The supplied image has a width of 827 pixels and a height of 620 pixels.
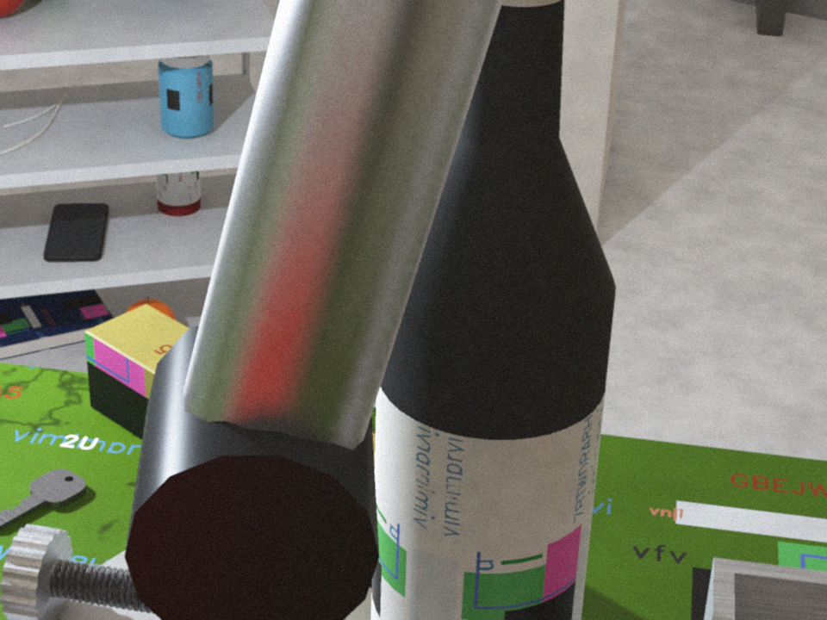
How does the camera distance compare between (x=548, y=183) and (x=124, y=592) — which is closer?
(x=548, y=183)

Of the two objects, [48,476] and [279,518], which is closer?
[279,518]

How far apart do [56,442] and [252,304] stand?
415 mm

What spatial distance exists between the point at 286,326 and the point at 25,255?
167.5 cm

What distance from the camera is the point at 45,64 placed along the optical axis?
5.962 feet

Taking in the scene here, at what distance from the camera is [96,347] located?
778mm

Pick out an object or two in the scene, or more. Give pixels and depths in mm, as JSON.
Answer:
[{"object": "bolt", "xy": [58, 578], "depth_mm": 654}]

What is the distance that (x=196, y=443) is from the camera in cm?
39.9

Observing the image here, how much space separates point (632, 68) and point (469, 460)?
2.54m

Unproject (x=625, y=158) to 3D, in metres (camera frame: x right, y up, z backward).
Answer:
(0.338, 0.240, -2.661)

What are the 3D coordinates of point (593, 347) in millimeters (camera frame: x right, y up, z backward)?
(57, -12, -524)

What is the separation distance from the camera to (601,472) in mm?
769

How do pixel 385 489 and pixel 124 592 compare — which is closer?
pixel 385 489

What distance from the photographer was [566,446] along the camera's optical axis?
535mm

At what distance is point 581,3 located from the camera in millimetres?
2206

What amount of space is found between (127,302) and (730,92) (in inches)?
48.38

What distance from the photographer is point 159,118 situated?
2014 mm

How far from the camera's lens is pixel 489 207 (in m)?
0.50
